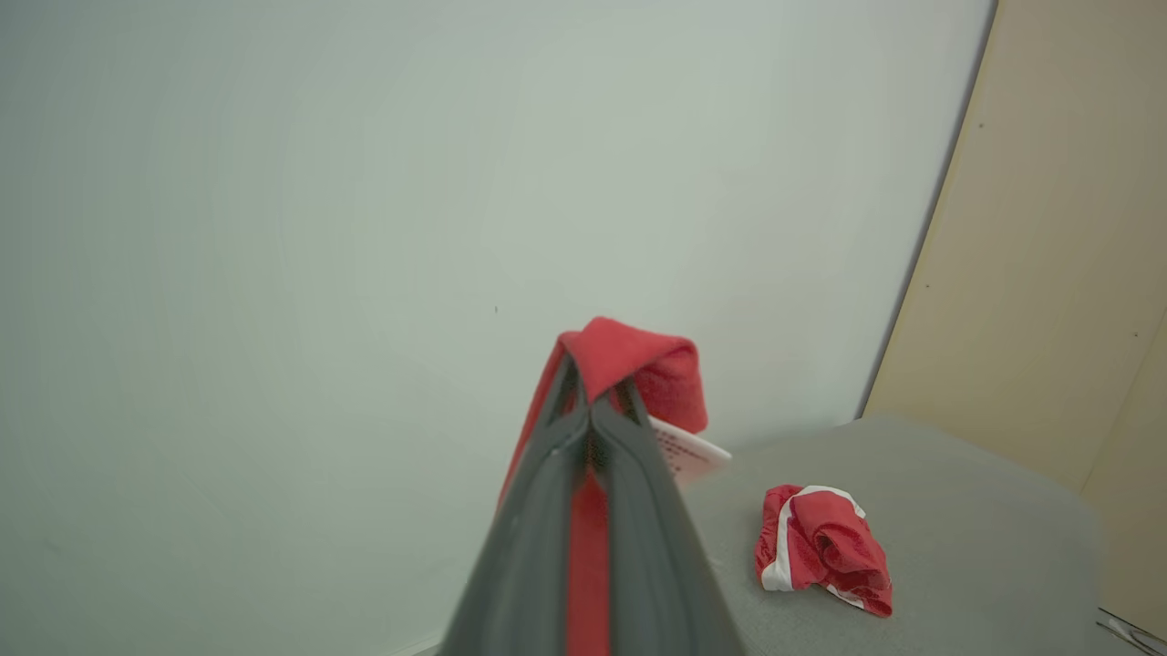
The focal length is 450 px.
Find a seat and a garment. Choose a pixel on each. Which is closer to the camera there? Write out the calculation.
Seat: pixel (966, 510), depth ≈ 78.5 cm
Garment: pixel (821, 548), depth ≈ 55.0 cm
Depths: 55.0 < 78.5
Answer: garment
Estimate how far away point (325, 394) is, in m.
0.496
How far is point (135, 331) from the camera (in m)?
0.378
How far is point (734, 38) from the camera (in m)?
0.704
